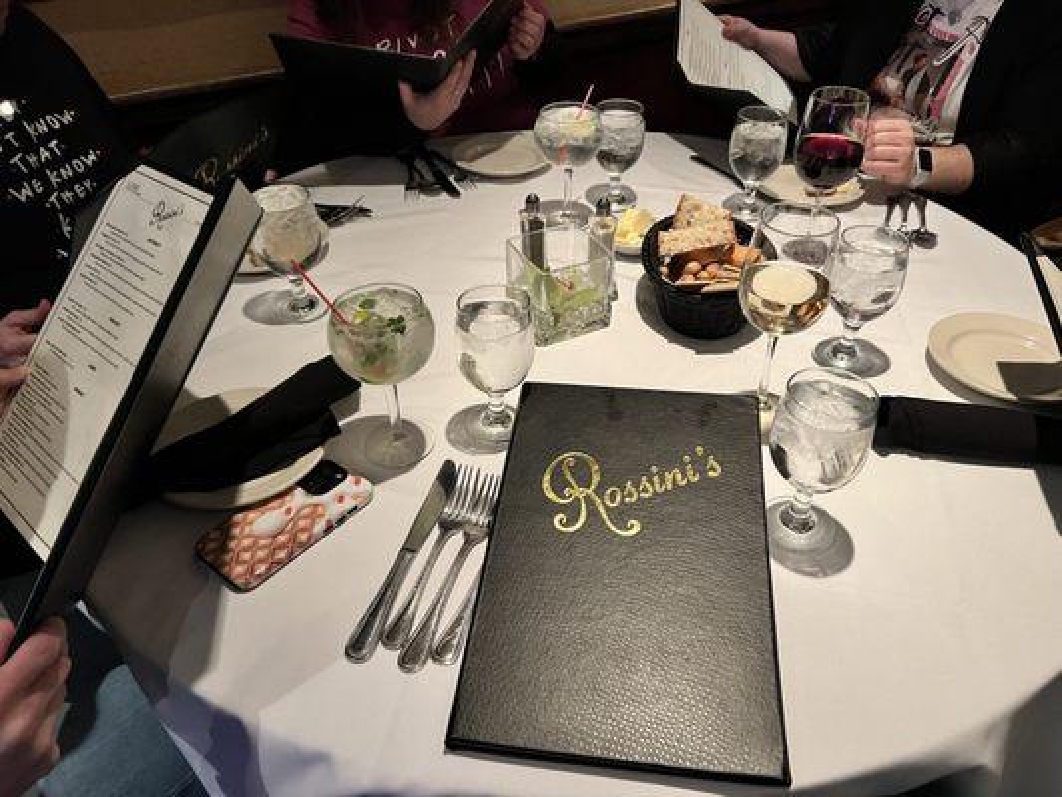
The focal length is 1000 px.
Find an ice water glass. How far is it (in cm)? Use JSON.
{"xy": [817, 449], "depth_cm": 82.4}
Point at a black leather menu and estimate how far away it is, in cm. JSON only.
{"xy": [626, 590], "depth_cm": 81.8}
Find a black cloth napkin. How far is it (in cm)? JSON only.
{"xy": [258, 433], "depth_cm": 95.0}
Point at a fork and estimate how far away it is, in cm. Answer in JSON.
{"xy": [439, 602], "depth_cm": 82.2}
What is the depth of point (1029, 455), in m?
0.93
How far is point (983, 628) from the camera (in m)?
0.80
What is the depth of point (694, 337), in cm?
113.2
